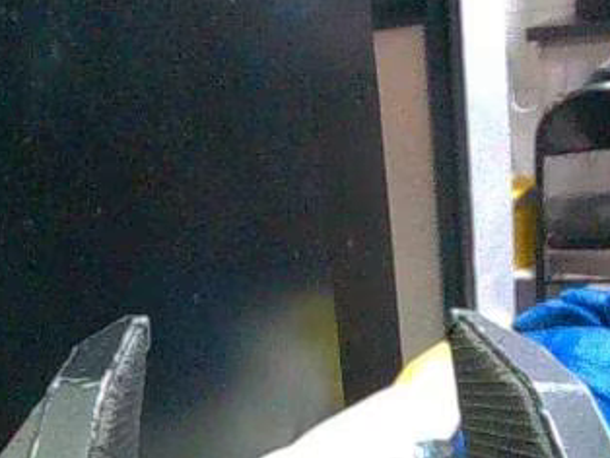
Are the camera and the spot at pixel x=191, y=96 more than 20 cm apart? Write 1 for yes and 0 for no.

1

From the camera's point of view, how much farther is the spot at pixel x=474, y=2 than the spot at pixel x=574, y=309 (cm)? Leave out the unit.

83.2

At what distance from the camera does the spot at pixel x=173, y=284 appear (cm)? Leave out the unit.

39.3

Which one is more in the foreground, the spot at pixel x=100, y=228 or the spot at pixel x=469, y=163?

spot at pixel x=100, y=228

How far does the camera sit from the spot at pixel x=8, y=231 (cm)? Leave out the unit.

29.9

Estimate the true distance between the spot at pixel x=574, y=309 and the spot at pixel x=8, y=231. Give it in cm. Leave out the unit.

35.9

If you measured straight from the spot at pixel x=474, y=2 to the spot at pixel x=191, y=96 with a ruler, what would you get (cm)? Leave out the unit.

104.7

